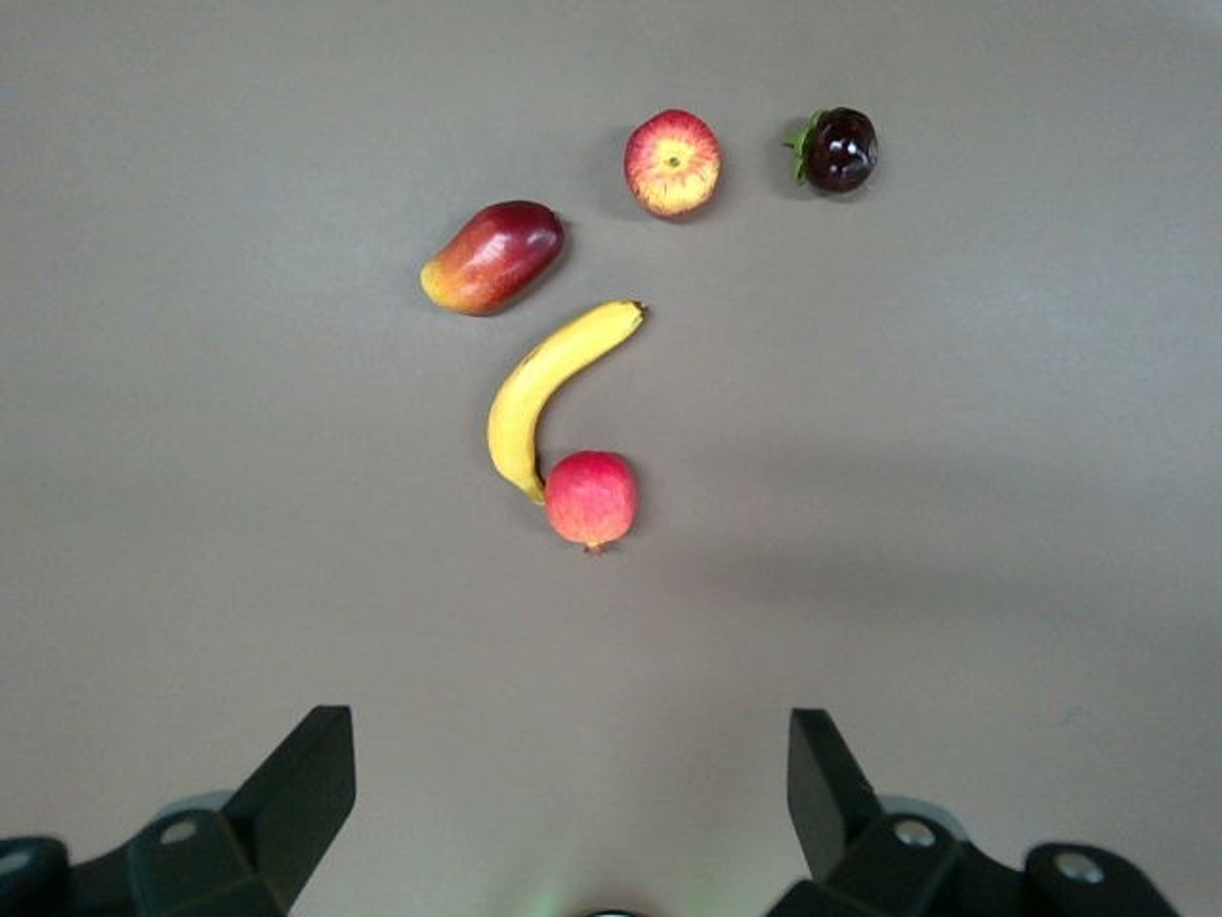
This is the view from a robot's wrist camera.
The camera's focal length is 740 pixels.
From this photo, how wide is the dark purple round fruit (centimetres)? A rough figure will do. Answer: 6
How wide is the apple located at (x=673, y=153), so I know how far to open the claw (centimetres)? A rough figure will do. Answer: 7
What's the 3D distance the dark purple round fruit located at (x=842, y=142) to the banana located at (x=596, y=333) (centimetres)? A rough figure will do. Answer: 23
How far away does the apple located at (x=673, y=153) sit from the point where this was shot (centimetres)? A rough figure will do. Answer: 55
